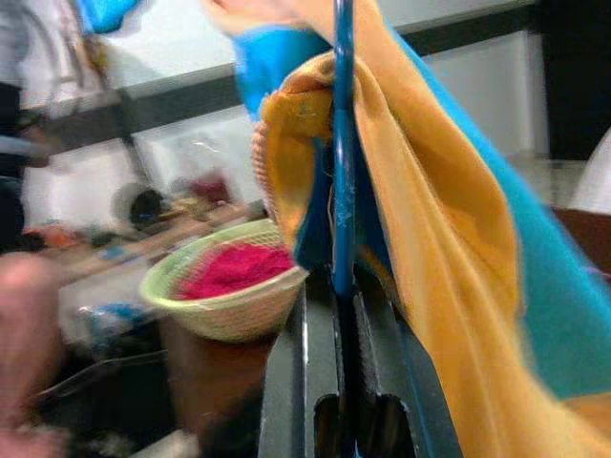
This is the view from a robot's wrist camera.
Query: How far away from the viewer does the surface at (514, 260) sit? Answer in mm.
Result: 122 millimetres.
Query: What's the z-distance of the surface at (320, 357) from the camera? Answer in mm.
Result: 70 millimetres.
Query: Straight-line distance, the surface at (514, 260) to the surface at (459, 235)? Answer in mm.
Result: 18 millimetres.
Query: Quick sanity check: the surface at (418, 264) more than 220 millimetres out from the camera? (Y/N)
Result: N.
